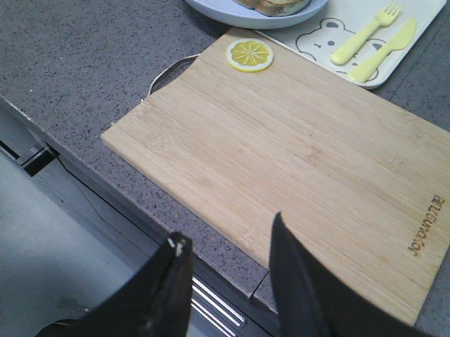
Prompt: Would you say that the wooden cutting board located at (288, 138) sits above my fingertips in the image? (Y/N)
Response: Y.

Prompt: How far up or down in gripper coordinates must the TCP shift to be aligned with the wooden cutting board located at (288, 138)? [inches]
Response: Move 1.4 inches down.

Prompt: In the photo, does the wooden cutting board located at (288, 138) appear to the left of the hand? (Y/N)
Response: N.

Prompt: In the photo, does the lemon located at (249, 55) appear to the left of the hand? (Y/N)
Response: N.

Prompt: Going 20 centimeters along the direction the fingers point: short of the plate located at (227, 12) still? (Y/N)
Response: Y.

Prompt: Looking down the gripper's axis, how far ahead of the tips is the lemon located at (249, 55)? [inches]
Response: That'd be 13.6 inches.

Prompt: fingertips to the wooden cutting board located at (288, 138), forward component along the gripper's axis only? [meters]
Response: That'd be 0.253 meters.

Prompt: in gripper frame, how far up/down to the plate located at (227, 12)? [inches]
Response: Move the gripper 3.6 inches up.

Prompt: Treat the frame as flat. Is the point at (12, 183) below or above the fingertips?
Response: The point at (12, 183) appears above the fingertips in the frame.

